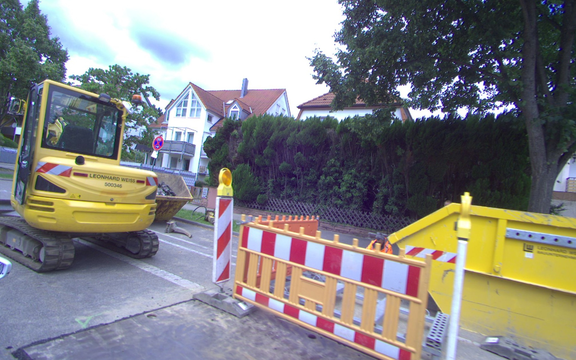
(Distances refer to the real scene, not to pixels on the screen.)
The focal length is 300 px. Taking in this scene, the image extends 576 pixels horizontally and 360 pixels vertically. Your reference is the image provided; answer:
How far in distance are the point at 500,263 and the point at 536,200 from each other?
11.0 feet

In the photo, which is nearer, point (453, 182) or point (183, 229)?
point (183, 229)

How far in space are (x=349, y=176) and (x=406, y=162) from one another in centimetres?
244

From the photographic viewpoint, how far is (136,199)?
180 inches

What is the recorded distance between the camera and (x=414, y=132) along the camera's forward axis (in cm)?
1017

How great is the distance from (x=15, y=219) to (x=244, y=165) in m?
9.82

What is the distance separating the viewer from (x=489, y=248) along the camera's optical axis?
13.1 feet

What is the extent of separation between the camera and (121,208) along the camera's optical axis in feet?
14.3

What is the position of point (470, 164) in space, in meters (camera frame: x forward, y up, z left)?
(9.74, 0.74, -5.95)

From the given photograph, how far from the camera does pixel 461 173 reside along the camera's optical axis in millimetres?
10378

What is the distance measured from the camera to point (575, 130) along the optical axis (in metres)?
5.50

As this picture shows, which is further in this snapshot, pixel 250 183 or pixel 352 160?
pixel 250 183

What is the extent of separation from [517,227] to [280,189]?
10.7 metres

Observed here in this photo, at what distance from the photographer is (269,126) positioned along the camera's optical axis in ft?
43.1

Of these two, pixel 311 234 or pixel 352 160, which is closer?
pixel 311 234

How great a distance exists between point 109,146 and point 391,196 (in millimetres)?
9370

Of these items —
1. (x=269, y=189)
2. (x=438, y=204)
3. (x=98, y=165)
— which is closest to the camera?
(x=98, y=165)

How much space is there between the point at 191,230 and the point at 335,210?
599 cm

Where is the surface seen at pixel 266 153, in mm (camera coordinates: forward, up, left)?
(13179, 1467, 1007)

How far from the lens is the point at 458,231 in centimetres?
235

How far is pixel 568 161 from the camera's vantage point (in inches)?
241

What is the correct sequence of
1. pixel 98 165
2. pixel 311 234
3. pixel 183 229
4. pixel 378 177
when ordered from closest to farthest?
1. pixel 98 165
2. pixel 311 234
3. pixel 183 229
4. pixel 378 177

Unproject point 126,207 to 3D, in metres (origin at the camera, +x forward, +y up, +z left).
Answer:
(4.41, -0.28, 2.43)
